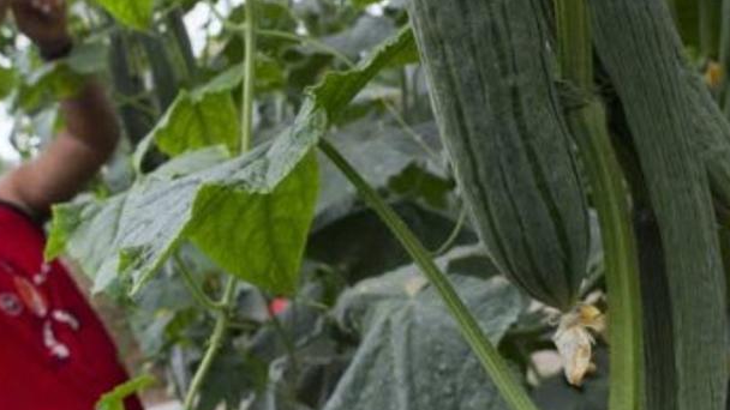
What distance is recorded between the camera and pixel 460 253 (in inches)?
43.6

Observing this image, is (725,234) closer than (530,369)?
Yes

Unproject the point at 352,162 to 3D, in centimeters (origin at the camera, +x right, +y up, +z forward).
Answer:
(-2, 5, 131)

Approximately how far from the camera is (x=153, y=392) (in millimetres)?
5999

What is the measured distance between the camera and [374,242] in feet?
4.73

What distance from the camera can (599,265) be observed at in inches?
42.9

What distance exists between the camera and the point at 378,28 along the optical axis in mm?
1440

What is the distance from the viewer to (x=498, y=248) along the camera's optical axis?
511mm

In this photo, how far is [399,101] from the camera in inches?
66.3

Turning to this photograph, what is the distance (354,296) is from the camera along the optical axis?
110 centimetres

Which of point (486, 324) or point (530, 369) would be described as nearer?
point (486, 324)

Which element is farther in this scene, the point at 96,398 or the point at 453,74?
the point at 96,398

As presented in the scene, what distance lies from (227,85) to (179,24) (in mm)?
382

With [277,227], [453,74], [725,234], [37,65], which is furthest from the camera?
[37,65]

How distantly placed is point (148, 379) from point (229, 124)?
0.29 meters

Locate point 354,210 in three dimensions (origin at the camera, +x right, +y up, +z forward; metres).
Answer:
(-0.01, -0.01, 1.41)

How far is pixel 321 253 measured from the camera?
144 centimetres

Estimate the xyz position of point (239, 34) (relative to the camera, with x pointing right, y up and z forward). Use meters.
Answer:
(-0.18, 0.24, 1.54)

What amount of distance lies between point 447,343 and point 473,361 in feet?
0.11

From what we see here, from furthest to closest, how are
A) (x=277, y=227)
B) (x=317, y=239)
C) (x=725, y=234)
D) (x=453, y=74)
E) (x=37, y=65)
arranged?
(x=37, y=65)
(x=317, y=239)
(x=277, y=227)
(x=725, y=234)
(x=453, y=74)

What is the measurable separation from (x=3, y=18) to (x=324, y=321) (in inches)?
27.9

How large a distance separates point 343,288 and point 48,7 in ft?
2.21

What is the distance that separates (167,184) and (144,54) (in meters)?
1.04
